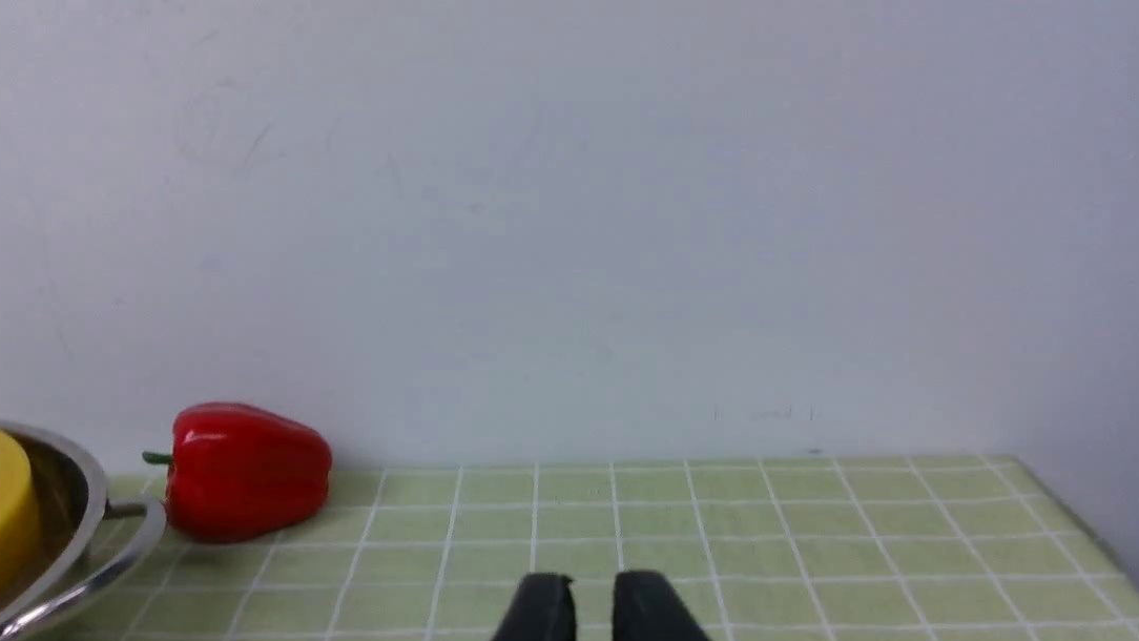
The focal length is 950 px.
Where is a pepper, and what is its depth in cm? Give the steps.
Location: (245, 484)
Opposite edges: (165, 492), (322, 439)
Span in pixels = sqrt((322 - 165)^2 + (492 - 439)^2) = 166 px
Real span ≈ 8.8 cm
Distance from the camera = focal length * real span / span in pixels = 950 * 8.8 / 166 = 50.4 cm
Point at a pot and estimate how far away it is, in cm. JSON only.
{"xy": [67, 494], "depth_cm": 45.2}
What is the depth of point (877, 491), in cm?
55.3
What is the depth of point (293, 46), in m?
0.49
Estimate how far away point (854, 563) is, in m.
0.48
